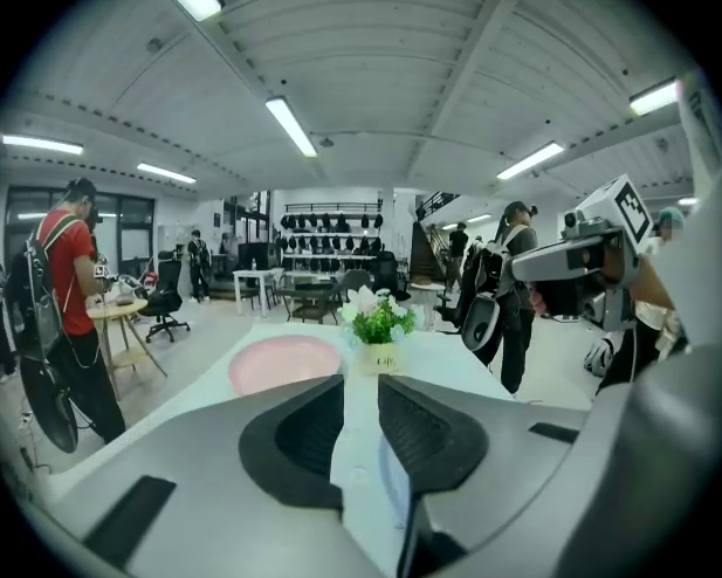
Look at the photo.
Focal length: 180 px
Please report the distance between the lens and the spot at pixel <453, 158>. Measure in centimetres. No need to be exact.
Maybe 242 centimetres.
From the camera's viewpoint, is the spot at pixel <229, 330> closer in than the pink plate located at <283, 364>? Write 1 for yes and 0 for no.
0
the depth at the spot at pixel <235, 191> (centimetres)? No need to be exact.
The camera is 345 centimetres from the spot at pixel <235, 191>.
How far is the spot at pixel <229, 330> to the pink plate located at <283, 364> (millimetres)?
Somewhere around 2406 millimetres.
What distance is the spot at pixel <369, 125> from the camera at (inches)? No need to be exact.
Maybe 75 inches.
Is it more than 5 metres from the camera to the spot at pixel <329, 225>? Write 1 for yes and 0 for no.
0
